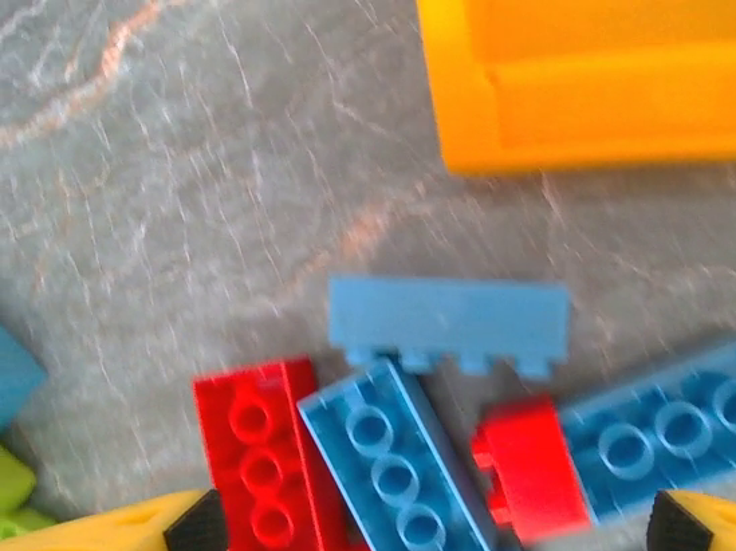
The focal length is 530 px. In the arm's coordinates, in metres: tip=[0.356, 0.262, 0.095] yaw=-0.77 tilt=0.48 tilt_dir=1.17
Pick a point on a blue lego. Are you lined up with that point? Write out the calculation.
Blue lego: at (424, 321)
Where the gripper would land: (469, 446)
Error right in the image ~ -0.012 m
Error up in the image ~ 0.033 m
Image right, in the arm's axes = (cos(yaw), sin(yaw)) = (cos(-0.77), sin(-0.77)) = (0.718, -0.696)
Image up, in the arm's axes = (-sin(yaw), cos(yaw)) = (0.696, 0.718)
Move = error right * image right + error up * image up = -0.012 * (0.718, -0.696) + 0.033 * (0.696, 0.718) = (0.014, 0.032) m
Goal = tip + move = (0.356, 0.262) + (0.014, 0.032) = (0.370, 0.294) m
Distance to move = sqrt(0.014**2 + 0.032**2) = 0.035 m
Lined up (within 0.02 m)? 0.035 >= 0.02, so no
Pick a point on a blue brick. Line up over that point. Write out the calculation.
Blue brick: at (424, 522)
Where the gripper would land: (469, 446)
Error right in the image ~ -0.015 m
Error up in the image ~ -0.025 m
Image right, in the arm's axes = (cos(yaw), sin(yaw)) = (cos(-0.77), sin(-0.77)) = (0.718, -0.696)
Image up, in the arm's axes = (-sin(yaw), cos(yaw)) = (0.696, 0.718)
Move = error right * image right + error up * image up = -0.015 * (0.718, -0.696) + (-0.025) * (0.696, 0.718) = (-0.028, -0.008) m
Goal = tip + move = (0.356, 0.262) + (-0.028, -0.008) = (0.328, 0.254) m
Distance to move = sqrt((-0.028)**2 + (-0.008)**2) = 0.029 m
Lined up before the move (within 0.02 m)? 0.029 >= 0.02, so no
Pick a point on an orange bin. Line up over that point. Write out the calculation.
Orange bin: at (546, 83)
Where the gripper would land: (469, 446)
Error right in the image ~ 0.020 m
Error up in the image ~ 0.091 m
Image right, in the arm's axes = (cos(yaw), sin(yaw)) = (cos(-0.77), sin(-0.77)) = (0.718, -0.696)
Image up, in the arm's axes = (-sin(yaw), cos(yaw)) = (0.696, 0.718)
Move = error right * image right + error up * image up = 0.020 * (0.718, -0.696) + 0.091 * (0.696, 0.718) = (0.078, 0.051) m
Goal = tip + move = (0.356, 0.262) + (0.078, 0.051) = (0.434, 0.313) m
Distance to move = sqrt(0.078**2 + 0.051**2) = 0.093 m
Lined up before the move (within 0.02 m)? 0.093 >= 0.02, so no
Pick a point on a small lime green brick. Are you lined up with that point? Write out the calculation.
Small lime green brick: at (16, 476)
Where the gripper would land: (469, 446)
Error right in the image ~ -0.168 m
Error up in the image ~ -0.024 m
Image right, in the arm's axes = (cos(yaw), sin(yaw)) = (cos(-0.77), sin(-0.77)) = (0.718, -0.696)
Image up, in the arm's axes = (-sin(yaw), cos(yaw)) = (0.696, 0.718)
Move = error right * image right + error up * image up = -0.168 * (0.718, -0.696) + (-0.024) * (0.696, 0.718) = (-0.137, 0.100) m
Goal = tip + move = (0.356, 0.262) + (-0.137, 0.100) = (0.219, 0.362) m
Distance to move = sqrt((-0.137)**2 + 0.100**2) = 0.170 m
Lined up (within 0.02 m)? 0.170 >= 0.02, so no
